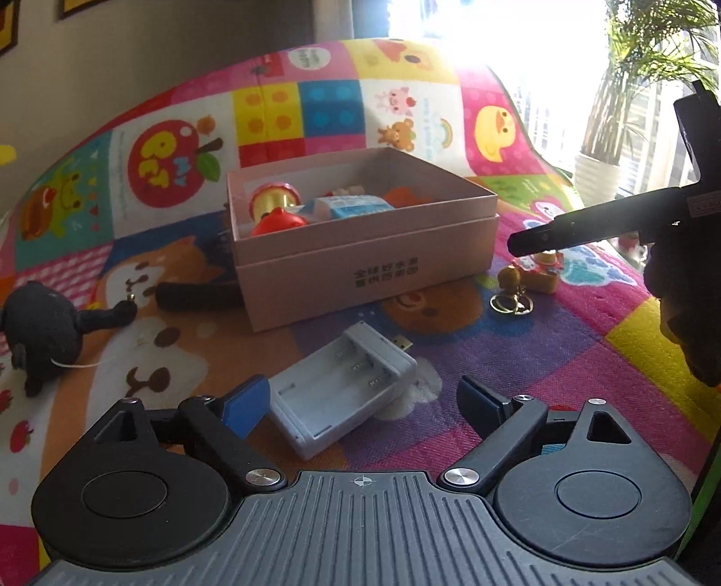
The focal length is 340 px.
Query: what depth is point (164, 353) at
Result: 0.21m
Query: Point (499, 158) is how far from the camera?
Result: 0.60m
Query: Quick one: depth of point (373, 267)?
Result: 0.23m
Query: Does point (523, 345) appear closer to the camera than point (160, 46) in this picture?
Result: yes
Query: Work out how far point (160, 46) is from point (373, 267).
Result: 1.29m
